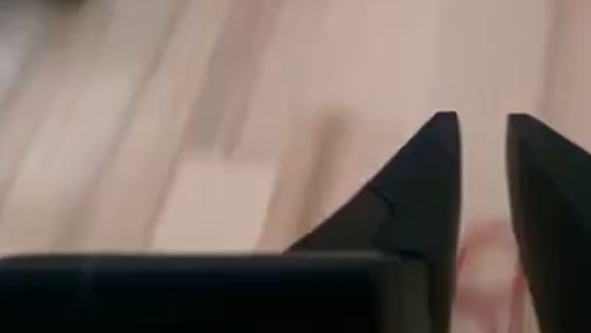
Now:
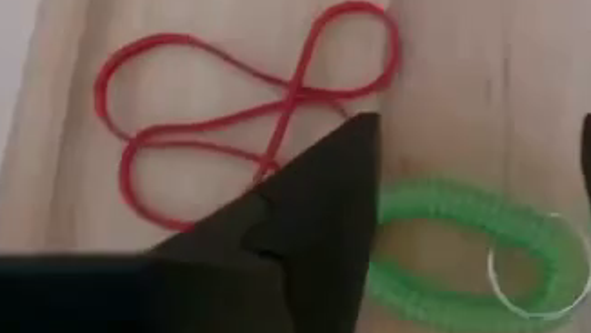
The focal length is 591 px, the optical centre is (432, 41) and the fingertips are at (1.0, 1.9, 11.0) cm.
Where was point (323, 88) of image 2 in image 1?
[472, 288]
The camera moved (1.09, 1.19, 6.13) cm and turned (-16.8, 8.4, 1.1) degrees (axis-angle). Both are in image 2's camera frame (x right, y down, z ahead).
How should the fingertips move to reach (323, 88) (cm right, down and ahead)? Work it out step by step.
Match in image 1: (472, 288)
Lens distortion: small
Without the rotation = (472, 288) rotated by (16.8, -8.4, -1.1) degrees = (388, 102)
Disparity in x = 388 - 323 = 65 px
Pixels from centre = 388 - 432 = -44 px
Depth = (focal length · move right - pixels from centre · move ahead) / disparity = (591 · 1.09 - (-44) · 6.13) / 65 = (644.19 - (-269.72)) / 65 = 913.91 / 65 = 14.1 cm
Right of the camera = (x - centre x) · depth / focal length = (323 - 432) · 14.1 / 591 = -2.6 cm
Down from the camera = (y - centre y) · depth / focal length = (88 - 41) · 14.1 / 591 = 1.1 cm
Offset = (right, down, depth) - fingertips = (-2.6, 1.1, 14.1) - (1.0, 1.9, 11.0) = (-3.6, -0.8, 3.1) cm
Between the fingers? no
